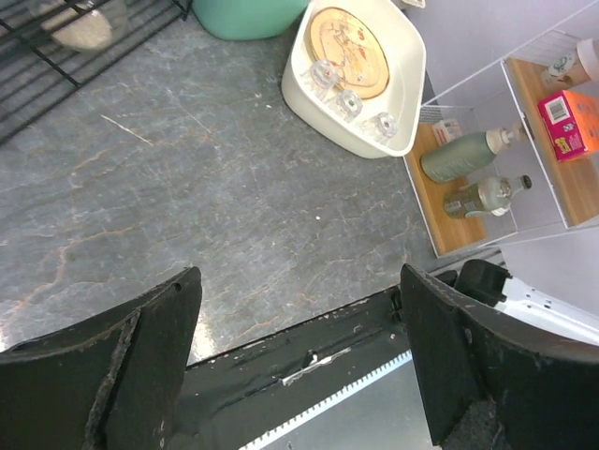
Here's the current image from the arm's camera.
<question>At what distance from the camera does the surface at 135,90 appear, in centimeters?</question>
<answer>The depth is 49.6 centimeters.</answer>
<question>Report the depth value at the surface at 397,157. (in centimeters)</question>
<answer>Approximately 76.5 centimeters.</answer>
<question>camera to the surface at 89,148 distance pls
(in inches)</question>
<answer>Roughly 17.6 inches.</answer>
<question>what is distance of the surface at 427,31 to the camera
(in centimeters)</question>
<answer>I'd say 93.8 centimeters.</answer>
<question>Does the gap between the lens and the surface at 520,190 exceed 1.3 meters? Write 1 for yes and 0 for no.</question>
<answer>0</answer>
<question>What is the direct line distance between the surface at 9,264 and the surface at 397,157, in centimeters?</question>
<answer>Roughly 65.8 centimeters in a straight line.</answer>
